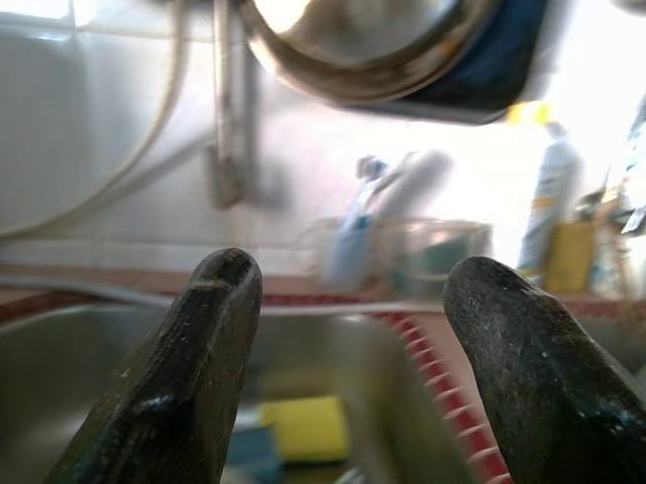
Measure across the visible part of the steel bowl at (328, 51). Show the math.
True size ≈ 22.1 cm
Edges: (253, 51), (463, 51)
Apparent size = 463 - 253 = 210 px
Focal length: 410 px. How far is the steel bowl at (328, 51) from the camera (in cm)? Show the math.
Depth = focal length · true size / apparent size = 410 · 22.1 / 210 = 43.1 cm
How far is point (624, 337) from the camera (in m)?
0.490
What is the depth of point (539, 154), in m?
0.407
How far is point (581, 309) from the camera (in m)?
0.493
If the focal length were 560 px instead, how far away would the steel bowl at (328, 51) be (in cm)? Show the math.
Depth = focal length · true size / apparent size = 560 · 22.1 / 210 = 58.9 cm
